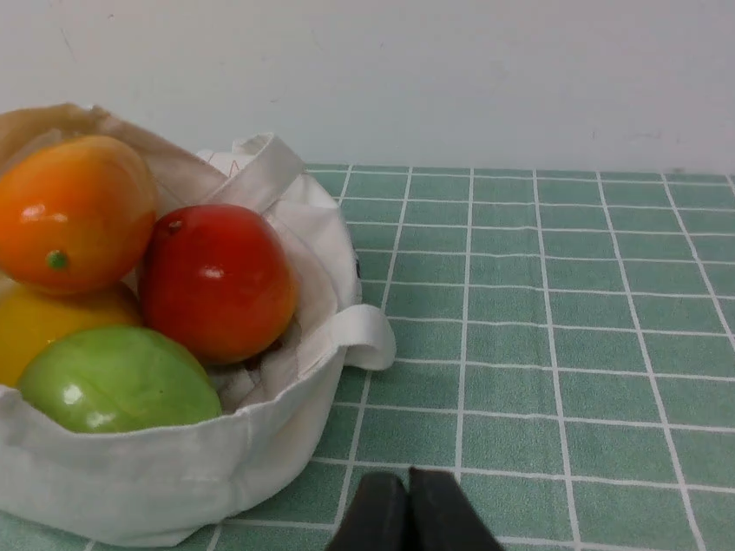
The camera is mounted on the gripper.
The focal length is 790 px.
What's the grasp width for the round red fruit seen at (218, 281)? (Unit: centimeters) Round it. I'd estimate 7 centimeters.
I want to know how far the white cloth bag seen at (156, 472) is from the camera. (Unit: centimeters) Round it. Its depth is about 26 centimeters.
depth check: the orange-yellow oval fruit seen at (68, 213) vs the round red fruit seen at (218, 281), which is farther The round red fruit sits farther back.
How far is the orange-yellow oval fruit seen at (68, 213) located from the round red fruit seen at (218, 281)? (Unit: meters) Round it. Straight line: 0.07 meters.
